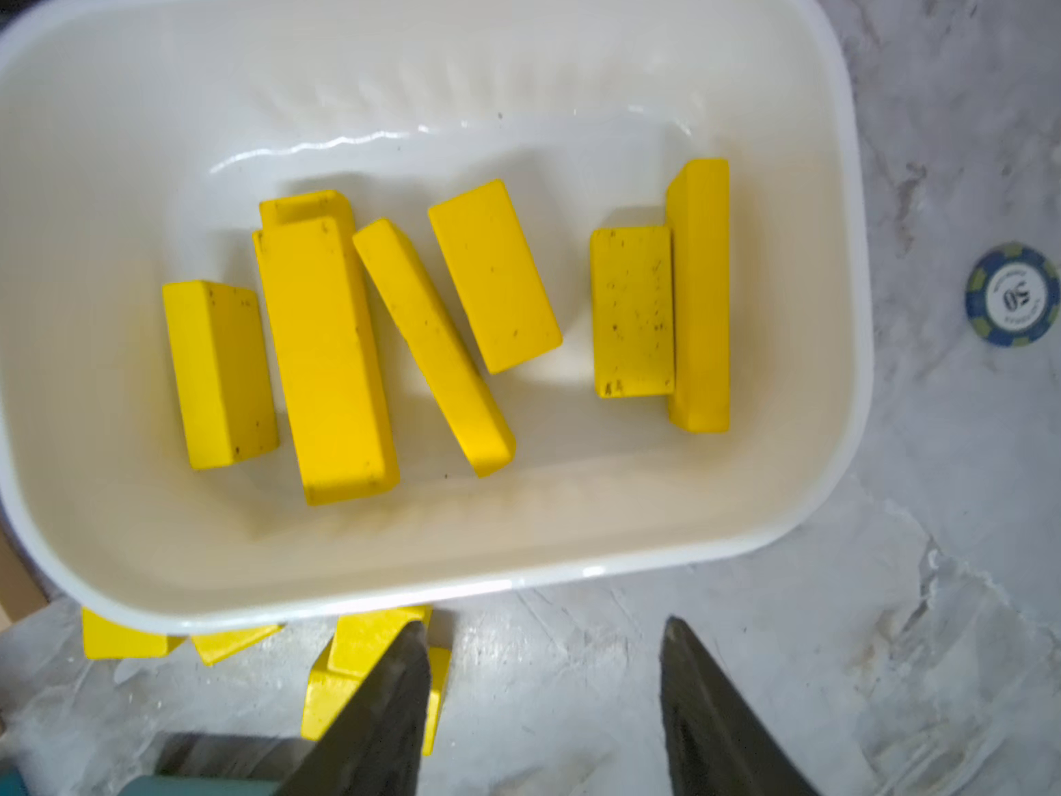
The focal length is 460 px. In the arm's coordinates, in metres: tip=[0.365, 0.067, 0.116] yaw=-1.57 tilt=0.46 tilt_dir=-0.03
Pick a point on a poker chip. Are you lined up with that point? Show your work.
Poker chip: at (1013, 295)
Going straight down, the gripper lands at: (546, 576)
Gap right in the picture ≈ 0.198 m
Gap up in the picture ≈ 0.086 m
Picture right, in the arm's axes = (cos(yaw), sin(yaw)) = (cos(-1.57), sin(-1.57)) = (0.001, -1.000)
Picture up, in the arm's axes = (-sin(yaw), cos(yaw)) = (1.000, 0.001)
Move = gap right × picture right + gap up × picture up = 0.198 × (0.001, -1.000) + 0.086 × (1.000, 0.001) = (0.086, -0.198) m
Goal = tip + move = (0.365, 0.067) + (0.086, -0.198) = (0.451, -0.131) m
Distance to move = √(0.086² + (-0.198)²) = 0.216 m
Lined up (within 0.02 m)? 0.216 ≥ 0.02, so no
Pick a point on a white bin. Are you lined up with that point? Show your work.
White bin: at (396, 594)
Going straight down, the gripper lands at: (546, 576)
Gap right in the picture ≈ -0.042 m
Gap up in the picture ≈ -0.004 m
Picture right, in the arm's axes = (cos(yaw), sin(yaw)) = (cos(-1.57), sin(-1.57)) = (0.001, -1.000)
Picture up, in the arm's axes = (-sin(yaw), cos(yaw)) = (1.000, 0.001)
Move = gap right × picture right + gap up × picture up = -0.042 × (0.001, -1.000) + (-0.004) × (1.000, 0.001) = (-0.004, 0.042) m
Goal = tip + move = (0.365, 0.067) + (-0.004, 0.042) = (0.361, 0.109) m
Distance to move = √((-0.004)² + 0.042²) = 0.042 m
Lined up (within 0.02 m)? 0.042 ≥ 0.02, so no
